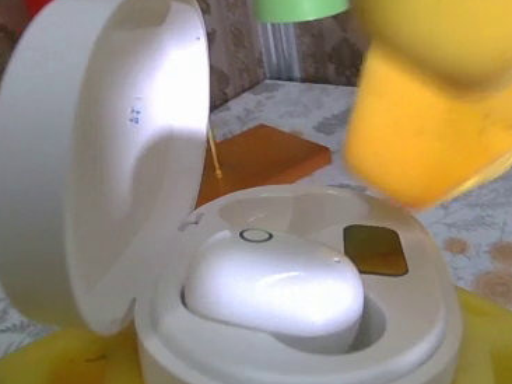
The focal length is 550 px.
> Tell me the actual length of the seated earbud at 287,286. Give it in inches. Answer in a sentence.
Based on the photo, the length of the seated earbud at 287,286 is estimated at 0.8 in.
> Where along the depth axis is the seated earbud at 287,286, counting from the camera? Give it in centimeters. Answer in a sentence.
Relative to the camera, the seated earbud at 287,286 sits at a depth of 5.7 cm.
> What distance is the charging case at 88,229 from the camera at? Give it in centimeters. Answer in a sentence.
In this image, the depth of the charging case at 88,229 is roughly 6.0 cm.
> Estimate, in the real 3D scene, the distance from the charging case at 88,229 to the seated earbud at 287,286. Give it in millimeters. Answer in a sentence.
The distance of the charging case at 88,229 from the seated earbud at 287,286 is about 23 mm.
